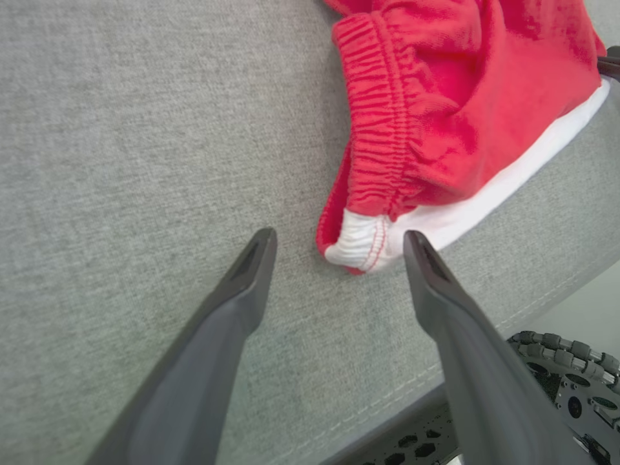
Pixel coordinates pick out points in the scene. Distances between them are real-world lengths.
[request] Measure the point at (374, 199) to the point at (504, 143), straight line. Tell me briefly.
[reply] Approximately 8.0 cm.
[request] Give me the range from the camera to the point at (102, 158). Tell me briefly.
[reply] Roughly 10.2 cm.
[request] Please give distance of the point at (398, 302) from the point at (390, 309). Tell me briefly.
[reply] Close to 0.5 cm.
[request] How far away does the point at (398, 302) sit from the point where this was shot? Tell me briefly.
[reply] Roughly 13.0 cm.
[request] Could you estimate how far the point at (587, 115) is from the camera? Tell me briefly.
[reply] 18.7 cm or so.
